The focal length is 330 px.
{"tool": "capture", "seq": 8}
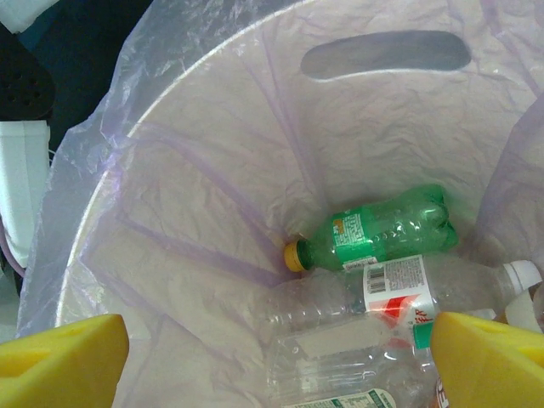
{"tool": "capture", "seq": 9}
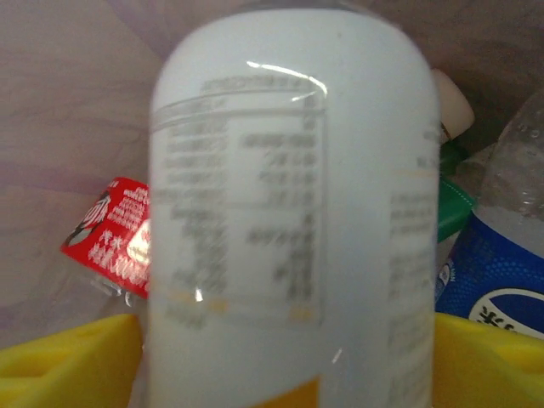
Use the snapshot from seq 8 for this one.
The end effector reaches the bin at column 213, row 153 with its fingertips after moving 0.04m to the left, 0.00m up and 0.15m forward.
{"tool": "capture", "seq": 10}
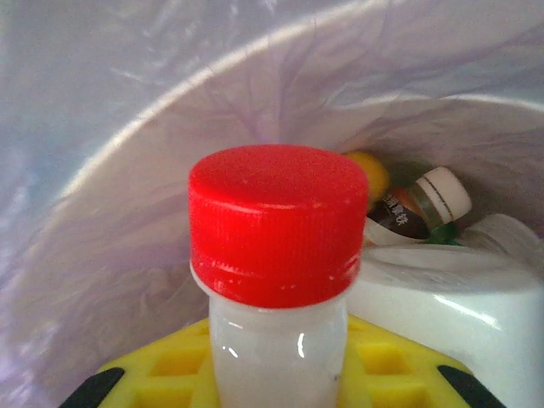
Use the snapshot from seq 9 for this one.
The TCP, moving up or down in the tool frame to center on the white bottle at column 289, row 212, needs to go 0.05m up.
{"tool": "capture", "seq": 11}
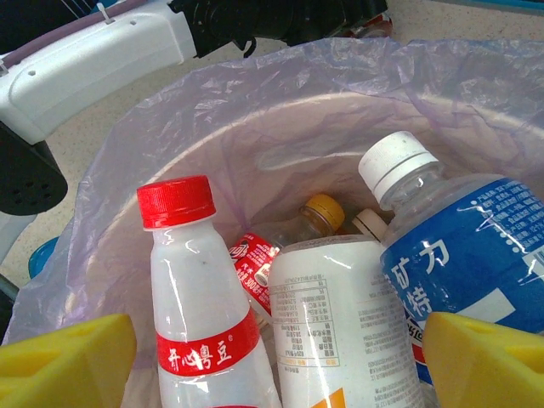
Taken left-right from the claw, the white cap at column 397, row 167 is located 0.06m to the right.
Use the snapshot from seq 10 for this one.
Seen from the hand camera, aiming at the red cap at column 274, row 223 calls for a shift up.
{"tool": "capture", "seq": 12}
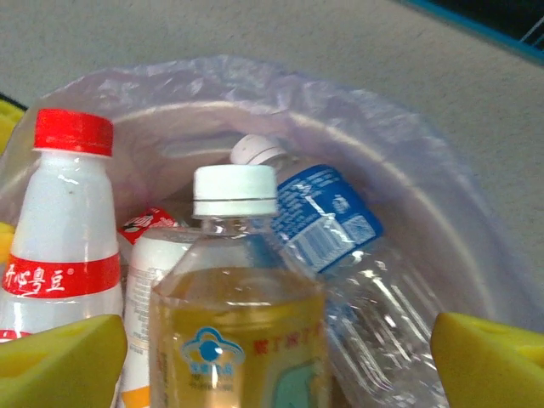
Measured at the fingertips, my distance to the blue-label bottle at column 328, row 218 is 0.07m.
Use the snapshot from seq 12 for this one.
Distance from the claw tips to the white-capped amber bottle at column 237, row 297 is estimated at 0.02m.
